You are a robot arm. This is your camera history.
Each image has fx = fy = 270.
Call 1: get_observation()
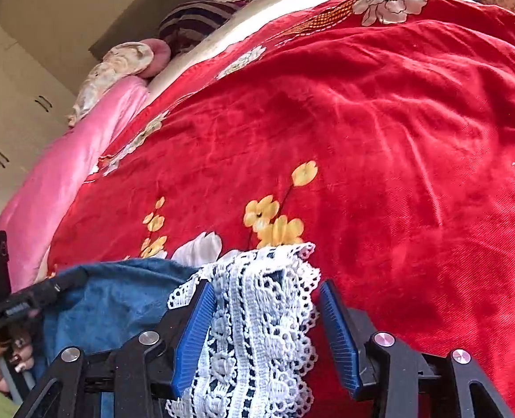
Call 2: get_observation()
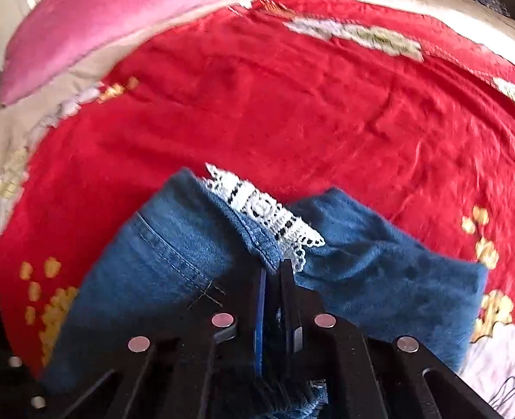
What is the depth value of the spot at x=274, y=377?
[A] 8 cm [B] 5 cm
A
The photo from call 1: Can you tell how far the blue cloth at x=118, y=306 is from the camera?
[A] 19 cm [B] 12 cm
A
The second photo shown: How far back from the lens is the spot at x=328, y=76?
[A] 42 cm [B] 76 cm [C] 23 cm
C
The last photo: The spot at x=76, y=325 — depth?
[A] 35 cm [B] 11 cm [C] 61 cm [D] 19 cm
B
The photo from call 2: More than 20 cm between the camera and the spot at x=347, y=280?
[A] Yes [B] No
B
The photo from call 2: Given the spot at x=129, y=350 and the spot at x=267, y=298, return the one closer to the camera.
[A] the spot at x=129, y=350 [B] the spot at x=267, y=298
A
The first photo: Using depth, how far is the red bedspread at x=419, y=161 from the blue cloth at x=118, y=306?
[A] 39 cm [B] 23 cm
B
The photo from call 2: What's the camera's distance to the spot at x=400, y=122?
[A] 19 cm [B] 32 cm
A
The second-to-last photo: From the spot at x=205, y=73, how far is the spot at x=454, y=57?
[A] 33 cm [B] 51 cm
B
